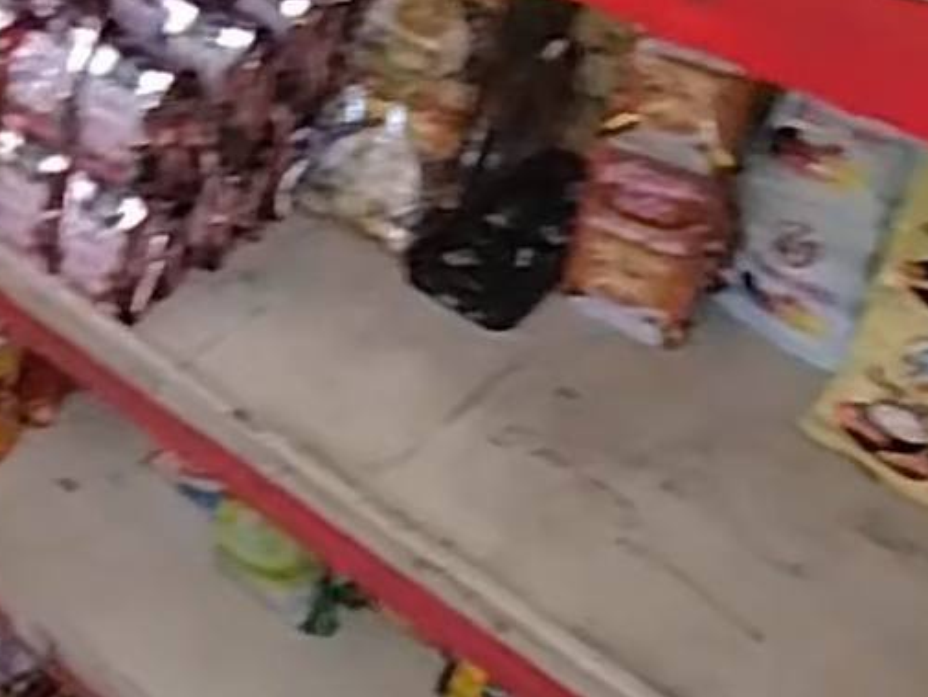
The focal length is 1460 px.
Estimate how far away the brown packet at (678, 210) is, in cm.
83.7
